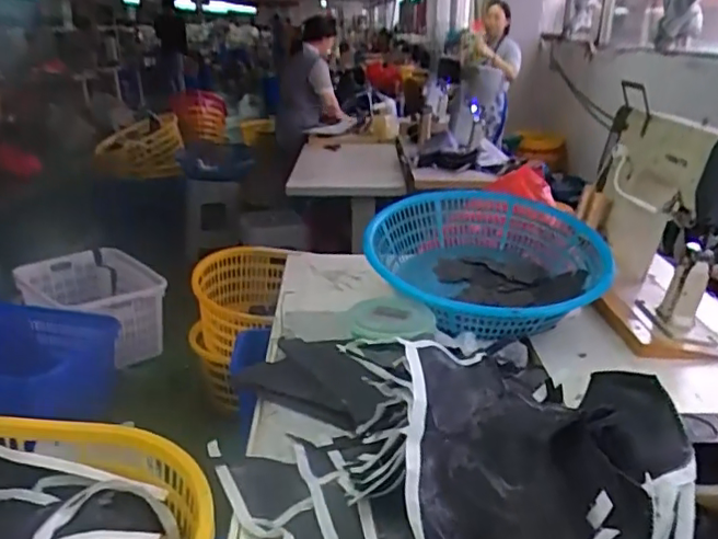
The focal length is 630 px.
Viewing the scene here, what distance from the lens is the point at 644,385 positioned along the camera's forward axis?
0.774 m

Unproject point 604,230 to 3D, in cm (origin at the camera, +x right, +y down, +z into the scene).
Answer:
(71.3, -11.3, 183.1)

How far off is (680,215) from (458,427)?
3.685 feet

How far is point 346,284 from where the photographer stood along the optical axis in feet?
5.864

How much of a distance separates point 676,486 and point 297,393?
2.137ft

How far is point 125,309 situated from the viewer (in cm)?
264.5

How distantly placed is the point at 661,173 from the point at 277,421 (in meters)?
1.145

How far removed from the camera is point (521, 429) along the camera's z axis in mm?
716

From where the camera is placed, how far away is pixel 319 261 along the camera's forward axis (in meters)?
2.058

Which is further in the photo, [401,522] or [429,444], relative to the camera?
[401,522]

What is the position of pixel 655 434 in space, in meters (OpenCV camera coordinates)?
(0.350, 0.195, 0.745)

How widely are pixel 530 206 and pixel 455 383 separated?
1.144 m

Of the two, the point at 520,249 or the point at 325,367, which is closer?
the point at 325,367

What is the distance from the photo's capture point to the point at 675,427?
0.740 meters

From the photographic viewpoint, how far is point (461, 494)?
0.683 meters

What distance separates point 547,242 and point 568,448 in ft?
3.604

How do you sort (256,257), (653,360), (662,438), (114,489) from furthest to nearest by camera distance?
(256,257) > (653,360) > (114,489) > (662,438)

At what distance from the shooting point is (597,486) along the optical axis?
635 millimetres

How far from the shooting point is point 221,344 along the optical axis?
228.7 centimetres

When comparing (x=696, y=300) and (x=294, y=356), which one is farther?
(x=696, y=300)

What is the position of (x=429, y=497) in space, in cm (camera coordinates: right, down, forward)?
(7.5, 24.3, 67.3)

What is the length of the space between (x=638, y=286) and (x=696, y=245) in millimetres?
316

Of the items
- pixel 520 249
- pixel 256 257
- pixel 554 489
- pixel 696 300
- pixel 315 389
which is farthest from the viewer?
pixel 256 257
